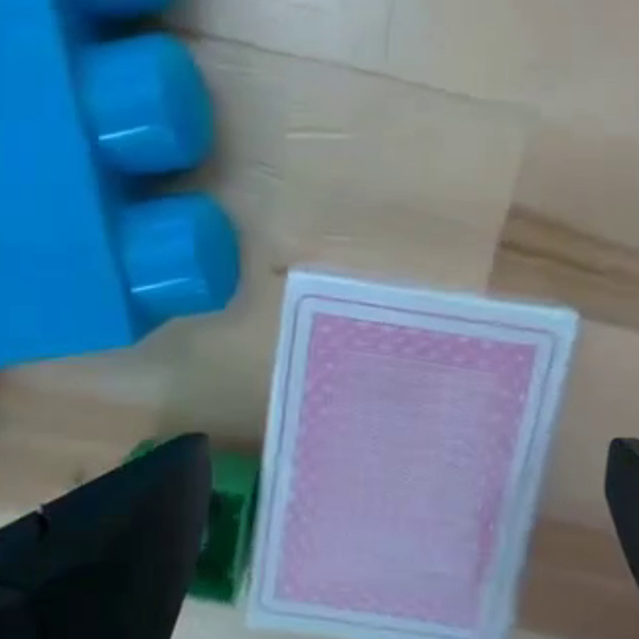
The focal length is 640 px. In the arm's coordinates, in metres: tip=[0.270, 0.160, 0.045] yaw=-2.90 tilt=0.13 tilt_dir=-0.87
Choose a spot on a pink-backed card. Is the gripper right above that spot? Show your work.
Pink-backed card: pixel (411, 391)
Going straight down, the gripper lands at: (406, 391)
Error right in the picture: about 0.001 m
Error up in the picture: about 0.000 m
Picture right, in the arm's axes = (cos(yaw), sin(yaw)) = (cos(-2.90), sin(-2.90)) = (-0.971, -0.239)
Picture up, in the arm's axes = (-sin(yaw), cos(yaw)) = (0.239, -0.971)
Move = error right * picture right + error up * picture up = 0.001 * (-0.971, -0.239) + 0.000 * (0.239, -0.971) = (-0.001, 0.000) m
Goal = tip + move = (0.270, 0.160) + (-0.001, 0.000) = (0.269, 0.160) m
Distance to move = sqrt((-0.001)^2 + 0.000^2) = 0.001 m
Lined up (within 0.02 m)? 0.001 < 0.02, so yes
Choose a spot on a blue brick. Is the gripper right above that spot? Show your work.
Blue brick: pixel (18, 174)
Going straight down, the gripper lands at: (406, 391)
Error right in the picture: about -0.078 m
Error up in the picture: about 0.048 m
Picture right, in the arm's axes = (cos(yaw), sin(yaw)) = (cos(-2.90), sin(-2.90)) = (-0.971, -0.239)
Picture up, in the arm's axes = (-sin(yaw), cos(yaw)) = (0.239, -0.971)
Move = error right * picture right + error up * picture up = -0.078 * (-0.971, -0.239) + 0.048 * (0.239, -0.971) = (0.087, -0.028) m
Goal = tip + move = (0.270, 0.160) + (0.087, -0.028) = (0.357, 0.132) m
Distance to move = sqrt(0.087^2 + (-0.028)^2) = 0.091 m
Lined up (within 0.02 m)? 0.091 >= 0.02, so no
